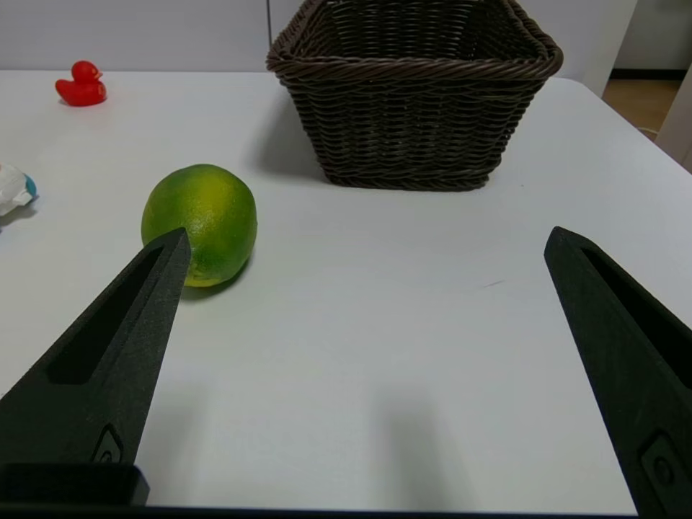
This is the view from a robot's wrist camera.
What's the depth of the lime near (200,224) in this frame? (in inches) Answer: 9.6 in.
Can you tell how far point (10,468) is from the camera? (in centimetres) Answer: Looks like 5.9 cm.
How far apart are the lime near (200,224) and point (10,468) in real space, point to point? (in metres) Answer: It's about 0.192 m.
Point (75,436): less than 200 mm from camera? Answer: Yes
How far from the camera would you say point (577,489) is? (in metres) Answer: Close to 0.194 m.
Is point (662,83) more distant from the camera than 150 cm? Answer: Yes
